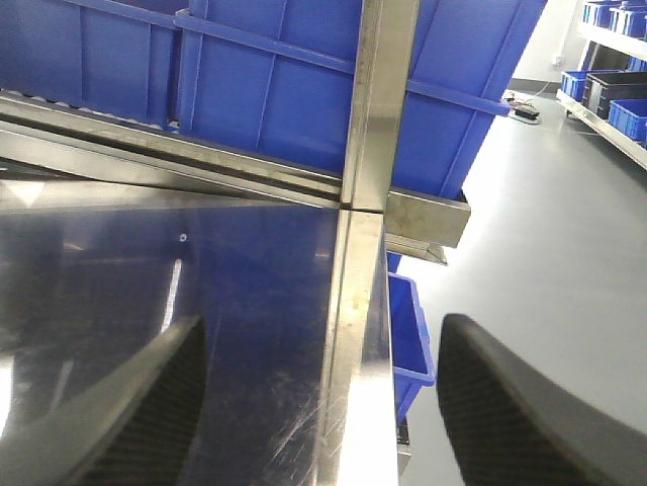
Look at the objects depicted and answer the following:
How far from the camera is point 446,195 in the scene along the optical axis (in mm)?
774

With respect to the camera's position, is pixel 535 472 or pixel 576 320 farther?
pixel 576 320

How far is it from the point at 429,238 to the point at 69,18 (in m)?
0.613

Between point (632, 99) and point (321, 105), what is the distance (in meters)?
3.643

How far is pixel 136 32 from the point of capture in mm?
721

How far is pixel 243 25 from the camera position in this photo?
67.9 centimetres

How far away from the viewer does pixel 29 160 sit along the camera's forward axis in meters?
0.688

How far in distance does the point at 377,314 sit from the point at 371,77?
0.290 metres

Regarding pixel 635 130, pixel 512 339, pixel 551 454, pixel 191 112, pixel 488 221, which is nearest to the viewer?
pixel 551 454

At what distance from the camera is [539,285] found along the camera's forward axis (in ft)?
6.785

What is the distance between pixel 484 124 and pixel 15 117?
2.177ft

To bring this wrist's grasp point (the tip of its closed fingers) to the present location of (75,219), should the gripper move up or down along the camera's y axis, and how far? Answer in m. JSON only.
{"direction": "up", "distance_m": 0.040}

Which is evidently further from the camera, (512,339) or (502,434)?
(512,339)

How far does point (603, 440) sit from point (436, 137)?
27.36 inches

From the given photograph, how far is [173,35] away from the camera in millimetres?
720

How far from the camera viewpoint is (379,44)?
1.924 feet

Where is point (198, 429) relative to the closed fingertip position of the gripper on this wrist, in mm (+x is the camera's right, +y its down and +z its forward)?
(-88, 113, 234)

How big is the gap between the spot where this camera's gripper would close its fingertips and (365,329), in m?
0.353

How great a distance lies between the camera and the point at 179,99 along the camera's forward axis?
741 mm

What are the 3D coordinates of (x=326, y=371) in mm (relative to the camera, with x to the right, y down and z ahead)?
(2, 119, 415)

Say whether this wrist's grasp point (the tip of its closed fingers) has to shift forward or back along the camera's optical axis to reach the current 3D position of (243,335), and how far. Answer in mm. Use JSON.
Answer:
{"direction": "forward", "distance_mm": 325}

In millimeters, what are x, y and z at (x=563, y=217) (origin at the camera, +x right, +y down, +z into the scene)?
(1267, -55, 2653)

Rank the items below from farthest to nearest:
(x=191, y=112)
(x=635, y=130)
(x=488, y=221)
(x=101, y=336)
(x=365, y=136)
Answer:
1. (x=635, y=130)
2. (x=488, y=221)
3. (x=191, y=112)
4. (x=365, y=136)
5. (x=101, y=336)

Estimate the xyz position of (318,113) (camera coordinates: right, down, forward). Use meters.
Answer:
(-0.006, -0.165, 0.727)

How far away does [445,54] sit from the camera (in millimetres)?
678

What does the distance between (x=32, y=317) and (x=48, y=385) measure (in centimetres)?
8.7

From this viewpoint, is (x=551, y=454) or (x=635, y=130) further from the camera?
(x=635, y=130)
